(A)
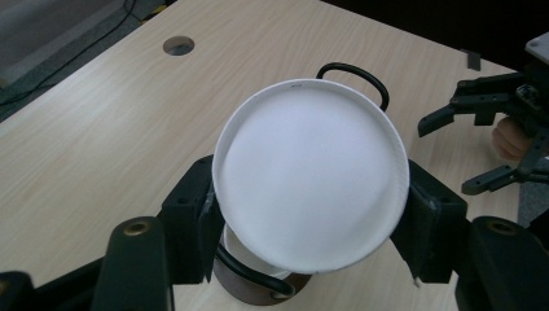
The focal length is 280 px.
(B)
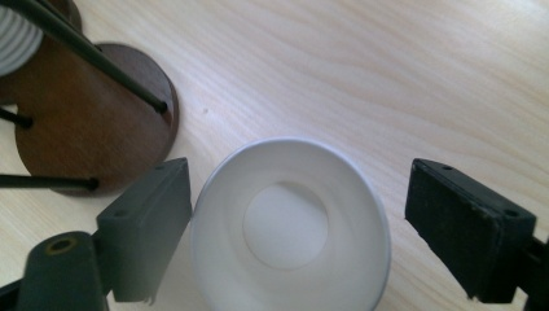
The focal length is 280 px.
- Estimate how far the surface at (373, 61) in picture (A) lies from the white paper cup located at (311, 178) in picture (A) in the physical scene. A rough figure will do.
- Best guess: 43 centimeters.
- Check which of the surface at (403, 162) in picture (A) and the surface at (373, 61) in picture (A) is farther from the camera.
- Probably the surface at (373, 61) in picture (A).
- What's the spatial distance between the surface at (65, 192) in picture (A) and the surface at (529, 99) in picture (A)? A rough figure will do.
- ~47 centimeters
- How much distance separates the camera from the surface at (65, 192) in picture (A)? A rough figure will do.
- Estimated at 30 centimeters.
